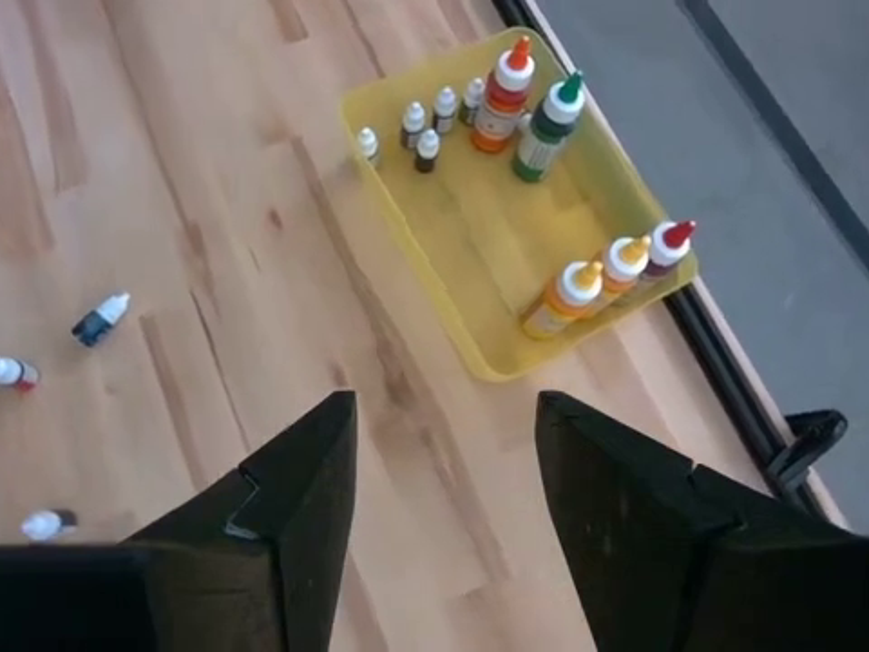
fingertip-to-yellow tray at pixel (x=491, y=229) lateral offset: 6.6 centimetres right.
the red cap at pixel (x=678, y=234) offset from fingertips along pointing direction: 30.1 centimetres.
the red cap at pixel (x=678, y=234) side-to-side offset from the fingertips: 17.8 centimetres right.
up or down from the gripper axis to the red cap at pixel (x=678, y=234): Down.
